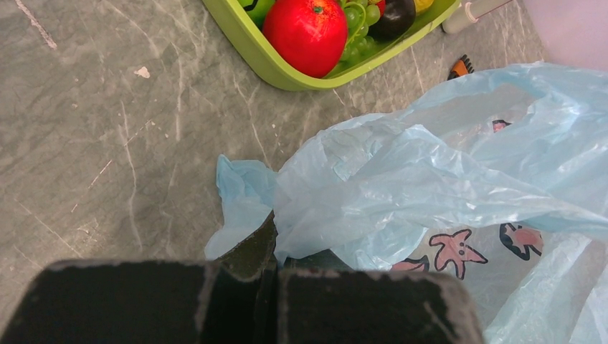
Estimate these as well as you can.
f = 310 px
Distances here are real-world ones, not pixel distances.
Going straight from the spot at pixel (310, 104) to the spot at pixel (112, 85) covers 20 cm.
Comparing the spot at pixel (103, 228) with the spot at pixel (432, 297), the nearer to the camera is the spot at pixel (432, 297).
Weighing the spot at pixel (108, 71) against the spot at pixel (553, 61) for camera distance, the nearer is the spot at pixel (108, 71).
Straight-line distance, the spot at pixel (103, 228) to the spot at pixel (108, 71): 14 cm.
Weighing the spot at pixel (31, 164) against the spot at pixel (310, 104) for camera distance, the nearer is the spot at pixel (31, 164).
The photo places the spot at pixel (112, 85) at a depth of 27 cm.
